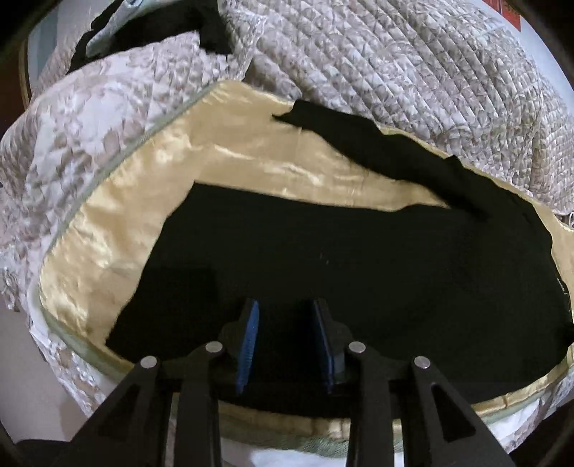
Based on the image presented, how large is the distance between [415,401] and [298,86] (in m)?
0.502

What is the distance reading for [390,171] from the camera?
0.830 ft

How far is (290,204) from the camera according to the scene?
186 millimetres

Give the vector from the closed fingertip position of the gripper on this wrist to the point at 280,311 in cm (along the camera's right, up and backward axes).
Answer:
(-0.2, -0.3, 0.5)

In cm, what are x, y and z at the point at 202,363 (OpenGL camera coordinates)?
(-2.9, -4.1, -6.6)

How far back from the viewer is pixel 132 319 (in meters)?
0.107

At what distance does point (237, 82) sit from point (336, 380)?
46.4cm

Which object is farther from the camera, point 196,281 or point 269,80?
point 269,80

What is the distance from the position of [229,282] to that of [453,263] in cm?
18.9

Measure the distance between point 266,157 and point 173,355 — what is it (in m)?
0.214

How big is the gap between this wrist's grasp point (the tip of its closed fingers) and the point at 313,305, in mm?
22

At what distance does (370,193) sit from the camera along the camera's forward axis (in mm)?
227

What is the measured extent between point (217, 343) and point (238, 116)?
0.326m

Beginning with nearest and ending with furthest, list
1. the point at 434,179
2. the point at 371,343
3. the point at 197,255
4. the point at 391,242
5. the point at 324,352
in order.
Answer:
1. the point at 324,352
2. the point at 371,343
3. the point at 197,255
4. the point at 391,242
5. the point at 434,179

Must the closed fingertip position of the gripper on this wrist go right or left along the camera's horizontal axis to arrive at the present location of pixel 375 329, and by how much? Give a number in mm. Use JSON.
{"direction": "right", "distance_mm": 58}

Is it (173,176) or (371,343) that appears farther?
(173,176)

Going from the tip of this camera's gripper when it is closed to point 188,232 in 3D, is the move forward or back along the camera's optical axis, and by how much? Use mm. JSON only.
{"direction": "forward", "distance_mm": 23}

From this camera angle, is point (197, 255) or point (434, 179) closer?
point (197, 255)

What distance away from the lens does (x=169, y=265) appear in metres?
0.135

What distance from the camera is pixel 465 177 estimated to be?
24.6 centimetres

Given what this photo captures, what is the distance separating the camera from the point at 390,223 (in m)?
0.185

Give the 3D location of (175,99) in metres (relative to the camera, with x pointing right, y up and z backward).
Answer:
(-0.155, 0.211, -0.237)

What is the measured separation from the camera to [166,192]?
180 mm

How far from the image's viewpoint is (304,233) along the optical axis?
0.166m

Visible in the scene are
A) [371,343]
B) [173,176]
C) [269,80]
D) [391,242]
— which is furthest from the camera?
[269,80]

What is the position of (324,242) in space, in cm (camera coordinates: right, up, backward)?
(3.0, 0.3, -16.3)

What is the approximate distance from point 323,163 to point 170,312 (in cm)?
22.5
